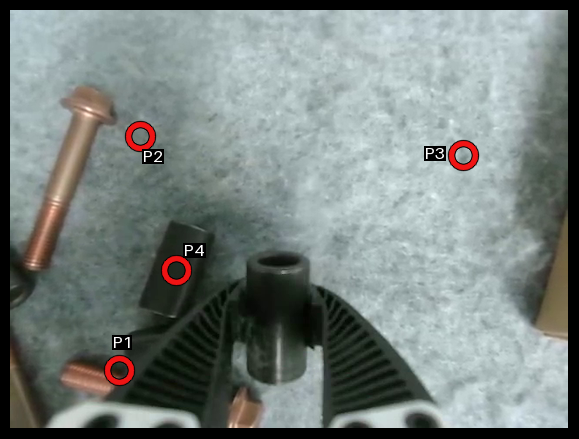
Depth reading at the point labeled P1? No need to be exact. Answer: ~14 cm
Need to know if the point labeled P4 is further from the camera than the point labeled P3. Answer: no
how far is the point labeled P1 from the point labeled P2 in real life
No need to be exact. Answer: ~9 cm
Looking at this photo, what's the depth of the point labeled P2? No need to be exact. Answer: ~16 cm
